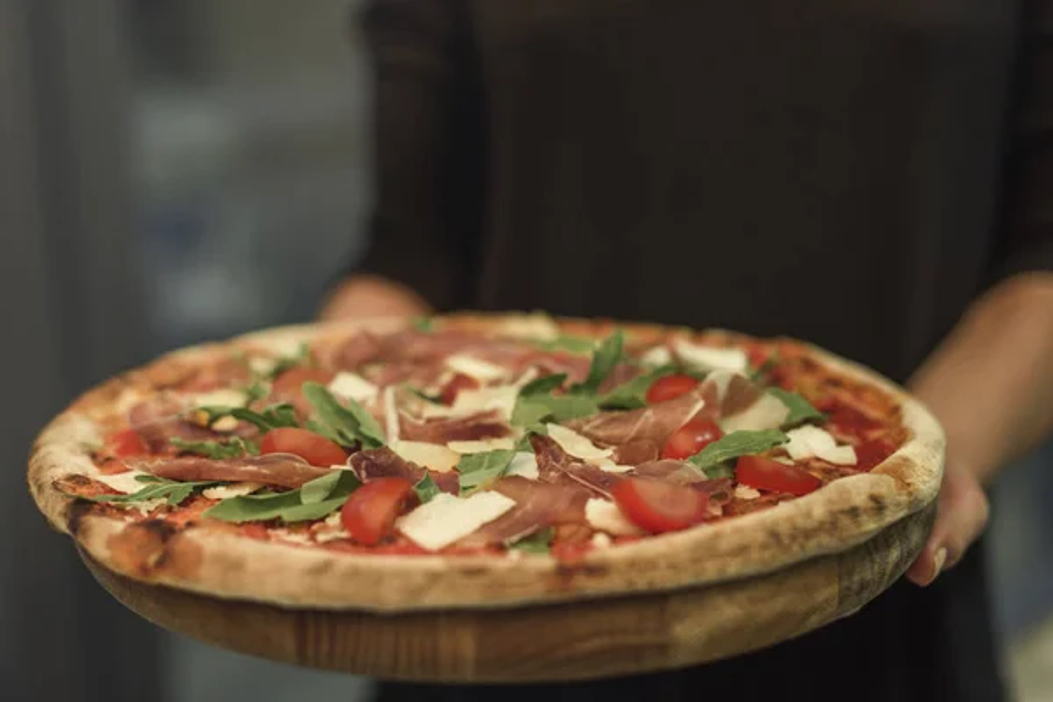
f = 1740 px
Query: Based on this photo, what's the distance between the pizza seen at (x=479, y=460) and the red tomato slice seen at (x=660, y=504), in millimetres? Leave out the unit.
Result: 74
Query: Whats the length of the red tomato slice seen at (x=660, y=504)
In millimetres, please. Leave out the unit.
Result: 30
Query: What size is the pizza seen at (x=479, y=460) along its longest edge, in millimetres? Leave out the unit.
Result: 308
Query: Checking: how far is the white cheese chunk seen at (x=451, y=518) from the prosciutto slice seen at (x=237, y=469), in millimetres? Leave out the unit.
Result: 79
